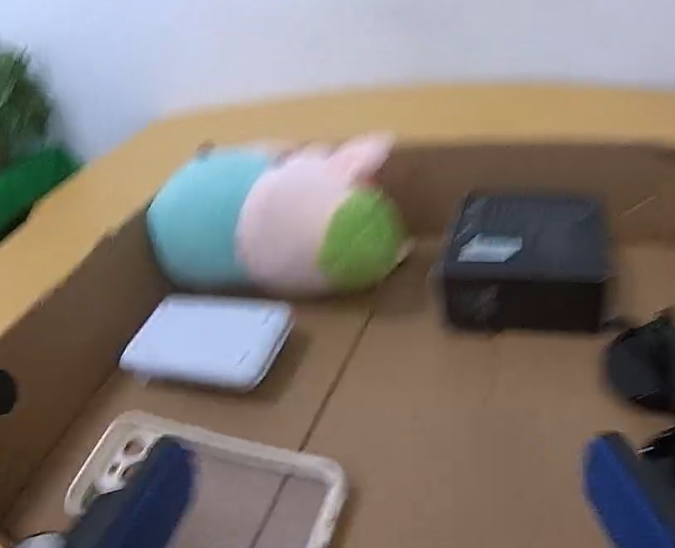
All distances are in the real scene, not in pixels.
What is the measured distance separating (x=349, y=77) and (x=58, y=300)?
678 millimetres

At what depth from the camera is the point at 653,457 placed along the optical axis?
19.3 cm

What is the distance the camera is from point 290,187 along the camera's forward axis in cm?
32.2

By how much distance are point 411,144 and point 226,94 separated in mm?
674

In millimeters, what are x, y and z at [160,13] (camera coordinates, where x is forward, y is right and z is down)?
(866, -355, -507)

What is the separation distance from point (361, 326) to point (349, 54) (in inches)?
25.02

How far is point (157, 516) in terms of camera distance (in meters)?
0.09

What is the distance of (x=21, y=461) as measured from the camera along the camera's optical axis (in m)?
0.26

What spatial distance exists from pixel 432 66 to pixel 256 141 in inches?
12.49

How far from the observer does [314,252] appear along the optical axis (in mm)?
314

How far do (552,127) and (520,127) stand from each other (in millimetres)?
40

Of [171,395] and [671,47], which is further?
[671,47]

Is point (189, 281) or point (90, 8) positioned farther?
point (90, 8)

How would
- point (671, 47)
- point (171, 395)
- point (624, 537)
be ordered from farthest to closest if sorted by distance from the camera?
point (671, 47) > point (171, 395) > point (624, 537)

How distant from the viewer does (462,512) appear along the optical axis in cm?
20.5

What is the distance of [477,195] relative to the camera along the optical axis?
1.138ft

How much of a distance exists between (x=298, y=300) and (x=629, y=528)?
29.7 centimetres

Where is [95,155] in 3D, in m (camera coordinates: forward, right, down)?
(1.138, -0.601, -0.292)

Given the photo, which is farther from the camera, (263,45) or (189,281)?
(263,45)

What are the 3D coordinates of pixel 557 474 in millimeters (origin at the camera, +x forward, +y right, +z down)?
(207, 100, 93)

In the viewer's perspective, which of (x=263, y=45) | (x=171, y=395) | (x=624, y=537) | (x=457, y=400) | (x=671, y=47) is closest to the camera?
(x=624, y=537)

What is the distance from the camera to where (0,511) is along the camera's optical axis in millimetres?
240

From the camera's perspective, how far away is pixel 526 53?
0.71 metres
